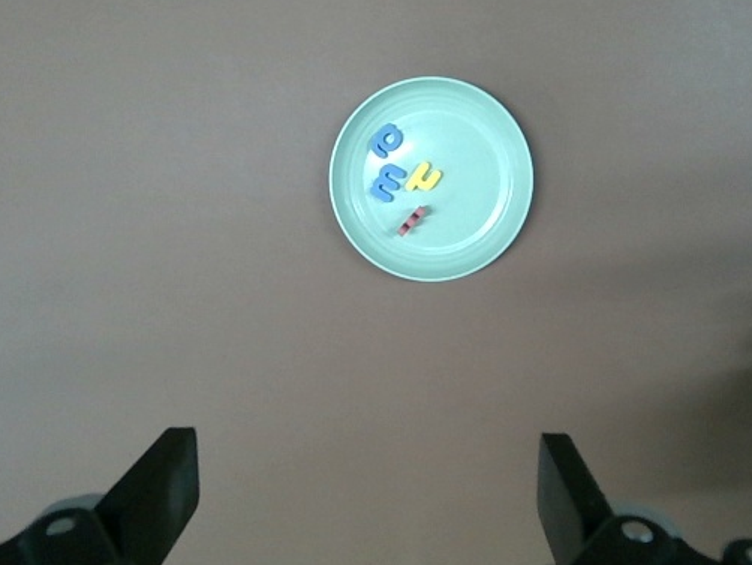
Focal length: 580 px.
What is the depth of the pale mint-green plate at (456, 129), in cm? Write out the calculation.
Actual span ≈ 19.9 cm
Edges: (431, 77), (431, 281)
Span in the image = 281 - 77 = 204 px
Depth = focal length · actual span / span in the image = 580 · 19.9 / 204 = 56.6 cm
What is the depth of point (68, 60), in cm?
61.2
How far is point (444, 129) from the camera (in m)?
0.579
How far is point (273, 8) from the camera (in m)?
0.582
